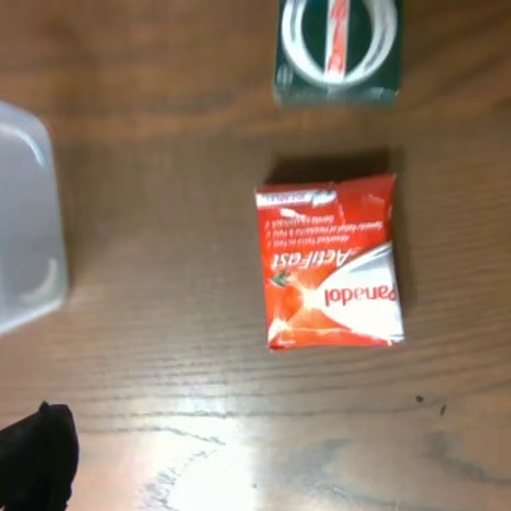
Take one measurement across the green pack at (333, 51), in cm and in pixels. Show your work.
Physical size: about 6.1 cm
Edges: (277, 51), (400, 51)
Apparent size = 400 - 277 = 123 px
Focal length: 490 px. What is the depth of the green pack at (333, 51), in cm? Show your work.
Depth = focal length * physical size / apparent size = 490 * 6.1 / 123 = 24.3 cm
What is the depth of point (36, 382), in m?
0.290
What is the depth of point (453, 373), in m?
0.283
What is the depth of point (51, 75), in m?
0.270
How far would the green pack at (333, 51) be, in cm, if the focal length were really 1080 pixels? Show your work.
Depth = focal length * physical size / apparent size = 1080 * 6.1 / 123 = 53.6 cm
